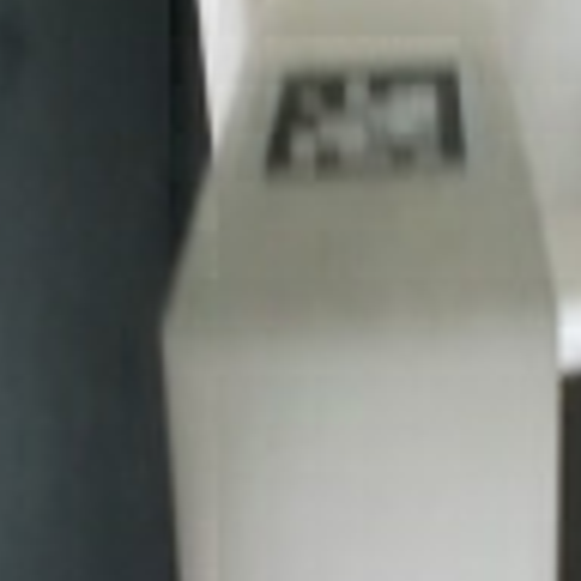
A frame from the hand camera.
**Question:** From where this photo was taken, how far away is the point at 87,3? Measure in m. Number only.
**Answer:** 0.171

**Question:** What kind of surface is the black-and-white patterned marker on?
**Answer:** A plain, pale grey surface

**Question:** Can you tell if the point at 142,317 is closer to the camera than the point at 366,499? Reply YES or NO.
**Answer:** NO

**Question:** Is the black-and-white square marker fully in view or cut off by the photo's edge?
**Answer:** Fully in view

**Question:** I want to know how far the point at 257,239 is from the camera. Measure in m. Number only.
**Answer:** 0.083

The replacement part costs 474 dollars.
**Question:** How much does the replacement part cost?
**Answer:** 474 dollars

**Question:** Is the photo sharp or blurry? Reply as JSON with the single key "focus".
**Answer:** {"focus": "blurry"}

